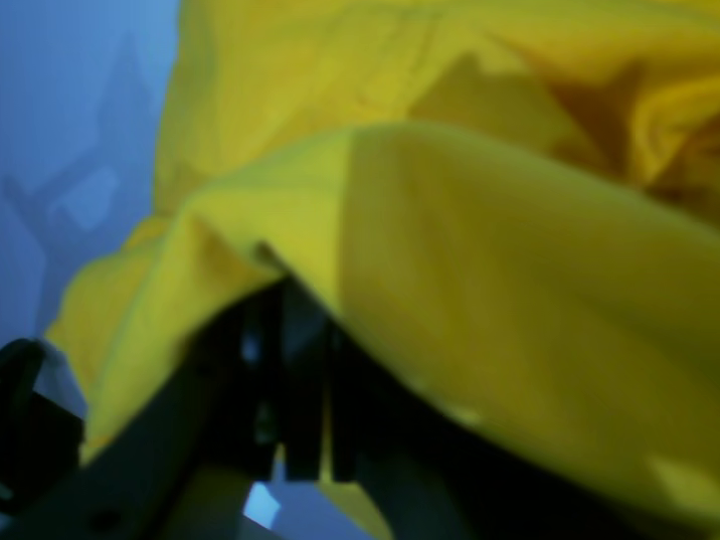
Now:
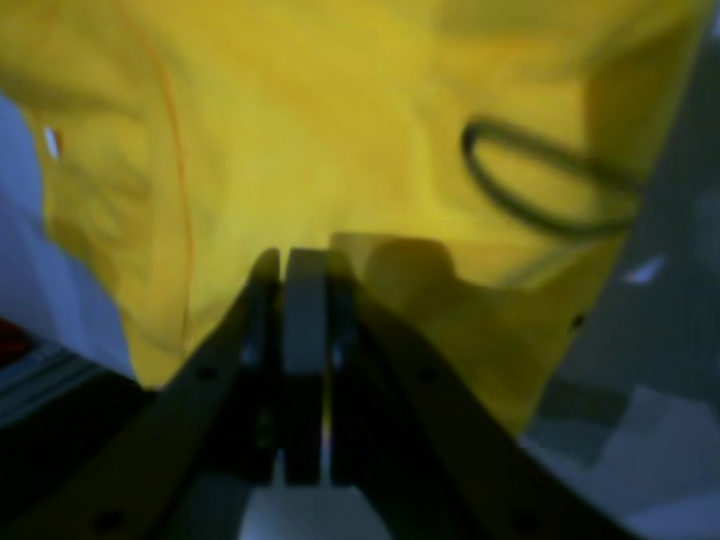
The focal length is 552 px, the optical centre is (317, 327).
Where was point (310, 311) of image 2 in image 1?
moved
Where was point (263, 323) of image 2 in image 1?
on the gripper
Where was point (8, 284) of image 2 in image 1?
out of view
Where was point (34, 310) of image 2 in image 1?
out of view
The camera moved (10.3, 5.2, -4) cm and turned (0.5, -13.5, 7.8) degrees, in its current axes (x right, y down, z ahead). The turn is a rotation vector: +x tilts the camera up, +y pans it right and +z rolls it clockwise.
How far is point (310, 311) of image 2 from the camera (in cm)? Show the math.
Same point in image 1: it moved, so can't triangulate
Depth: about 9.5 cm
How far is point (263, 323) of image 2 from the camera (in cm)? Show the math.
Same point in image 1: it moves with the camera, so can't triangulate
Depth: about 9.6 cm
